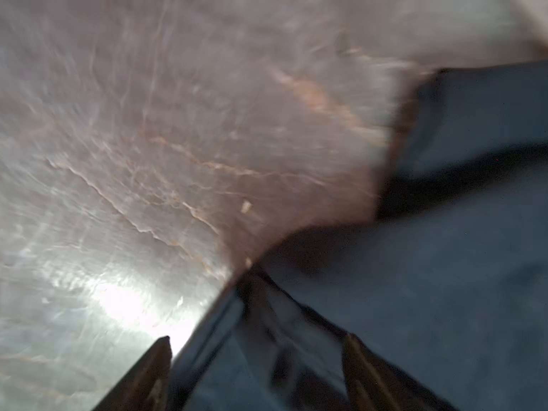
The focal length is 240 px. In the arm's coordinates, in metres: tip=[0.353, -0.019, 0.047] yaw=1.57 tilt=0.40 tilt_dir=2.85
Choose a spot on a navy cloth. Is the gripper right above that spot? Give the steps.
Navy cloth: at (462, 285)
Going straight down, the gripper lands at: (245, 303)
Gap right in the image ≈ 0.129 m
Gap up in the image ≈ 0.005 m
Image right, in the arm's axes = (cos(yaw), sin(yaw)) = (cos(1.57), sin(1.57)) = (0.001, 1.000)
Image up, in the arm's axes = (-sin(yaw), cos(yaw)) = (-1.000, 0.001)
Move = gap right × image right + gap up × image up = 0.129 × (0.001, 1.000) + 0.005 × (-1.000, 0.001) = (-0.005, 0.129) m
Target = tip + move = (0.353, -0.019) + (-0.005, 0.129) = (0.348, 0.110) m
Length of the move = √((-0.005)² + 0.129²) = 0.129 m
Lined up (within 0.02 m)? 0.129 ≥ 0.02, so no
